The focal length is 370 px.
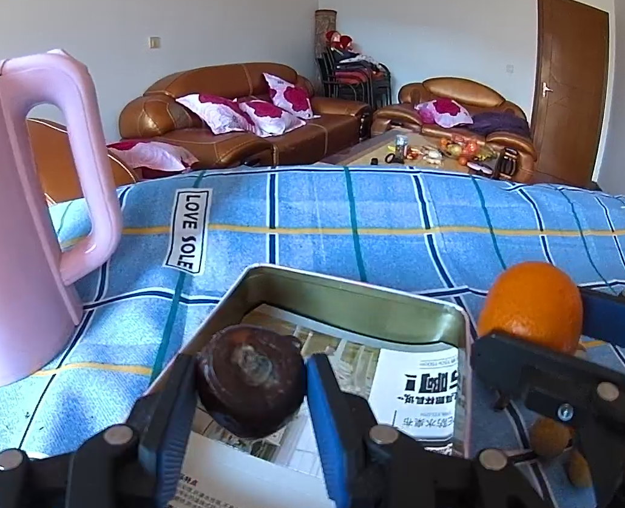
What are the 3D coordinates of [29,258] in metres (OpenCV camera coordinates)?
(-0.186, 0.001, 0.194)

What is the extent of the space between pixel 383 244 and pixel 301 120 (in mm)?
2532

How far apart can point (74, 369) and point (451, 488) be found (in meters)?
0.231

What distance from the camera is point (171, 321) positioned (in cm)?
25.2

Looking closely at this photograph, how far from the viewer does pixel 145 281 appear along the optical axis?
28.1 cm

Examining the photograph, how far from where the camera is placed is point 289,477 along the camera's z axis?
0.163m

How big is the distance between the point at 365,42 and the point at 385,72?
0.494m

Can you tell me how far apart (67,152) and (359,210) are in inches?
35.03

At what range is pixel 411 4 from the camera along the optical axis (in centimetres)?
336.9

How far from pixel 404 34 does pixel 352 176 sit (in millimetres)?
4109

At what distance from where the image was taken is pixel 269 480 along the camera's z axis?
160 mm

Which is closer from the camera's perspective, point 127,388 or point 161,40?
point 127,388

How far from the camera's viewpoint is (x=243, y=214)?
34.0 cm

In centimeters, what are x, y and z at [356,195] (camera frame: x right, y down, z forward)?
(4.5, -5.9, 36.8)

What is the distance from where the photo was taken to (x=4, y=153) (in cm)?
16.1

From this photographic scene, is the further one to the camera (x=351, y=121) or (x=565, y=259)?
(x=351, y=121)

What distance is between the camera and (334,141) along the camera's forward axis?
276.3 centimetres

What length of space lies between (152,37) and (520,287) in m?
2.773

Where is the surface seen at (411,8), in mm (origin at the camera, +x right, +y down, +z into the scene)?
(1215, -2719, 3391)

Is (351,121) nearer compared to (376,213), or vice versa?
(376,213)

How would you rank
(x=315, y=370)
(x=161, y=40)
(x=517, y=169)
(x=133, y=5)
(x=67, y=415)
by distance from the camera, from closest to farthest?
(x=315, y=370) → (x=67, y=415) → (x=133, y=5) → (x=161, y=40) → (x=517, y=169)

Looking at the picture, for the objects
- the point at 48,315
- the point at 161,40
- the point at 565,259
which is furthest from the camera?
the point at 161,40

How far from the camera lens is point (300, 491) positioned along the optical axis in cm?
15.7
